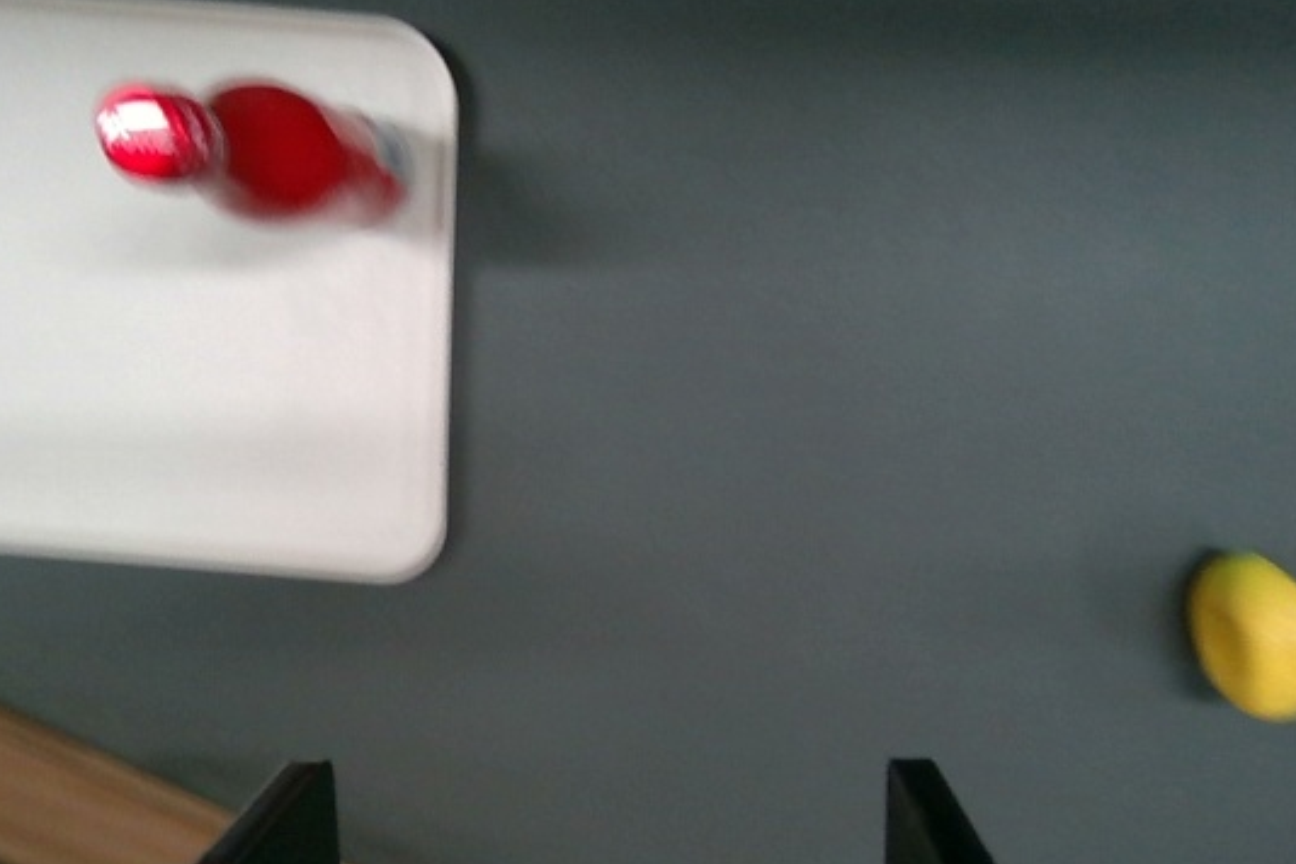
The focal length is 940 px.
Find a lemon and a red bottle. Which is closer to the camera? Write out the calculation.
Lemon: at (1255, 624), depth: about 44.2 cm
Red bottle: at (268, 151), depth: about 30.2 cm
Depths: 30.2 < 44.2
Closer to the camera: red bottle
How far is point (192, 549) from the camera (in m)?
0.473
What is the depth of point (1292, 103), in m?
0.426
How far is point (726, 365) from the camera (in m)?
0.454
